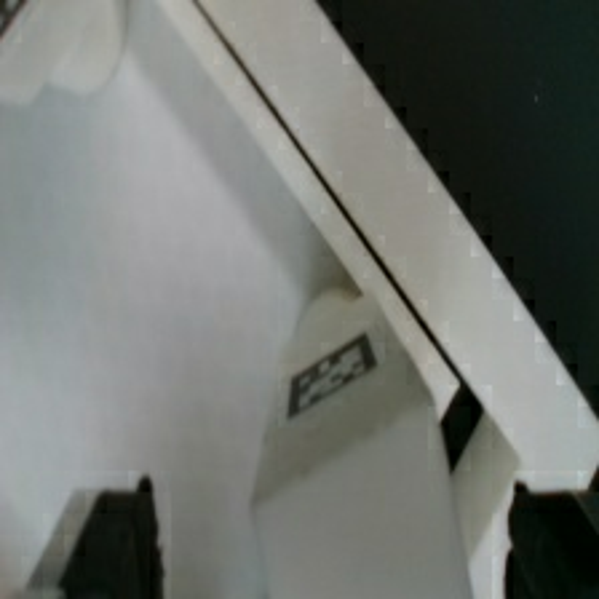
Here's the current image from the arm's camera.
### Range to the spot at (84, 434)?
[A] 58.7 centimetres
[B] 16.2 centimetres
[C] 30.8 centimetres
B

### I'm trying to tell which is farther from the camera, the spot at (324, 140) or the spot at (17, 159).
[A] the spot at (324, 140)
[B] the spot at (17, 159)
B

### The spot at (584, 447) closer than the spot at (584, 276)?
[A] Yes
[B] No
A

### The spot at (183, 68) — depth?
[A] 14.8 centimetres
[B] 30.0 centimetres
[C] 60.6 centimetres
[D] 7.3 centimetres
A

### How far does the camera sit from the spot at (568, 405)?
[A] 9.0 centimetres
[B] 13.1 centimetres
B

### how far away is the spot at (183, 68) from the spot at (84, 434)
[A] 8.7 centimetres
[B] 18.5 centimetres
A

### How far off is the spot at (584, 276) from the spot at (17, 159)?
[A] 20.6 centimetres
[B] 14.2 centimetres
[C] 9.8 centimetres
A

